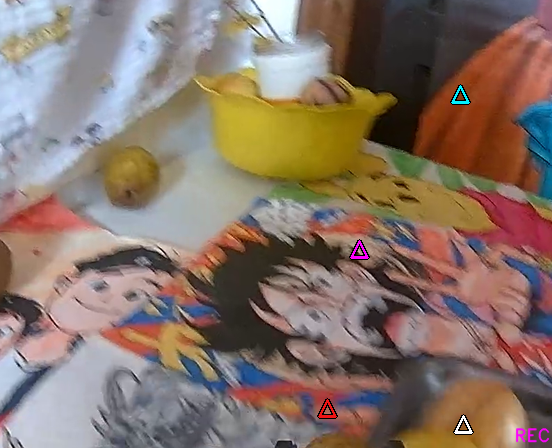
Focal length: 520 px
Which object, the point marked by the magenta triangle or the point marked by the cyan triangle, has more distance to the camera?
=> point marked by the cyan triangle
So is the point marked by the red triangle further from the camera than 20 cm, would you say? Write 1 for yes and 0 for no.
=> 1
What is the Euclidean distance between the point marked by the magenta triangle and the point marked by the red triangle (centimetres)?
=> 20.1
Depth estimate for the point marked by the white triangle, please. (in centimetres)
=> 20.4
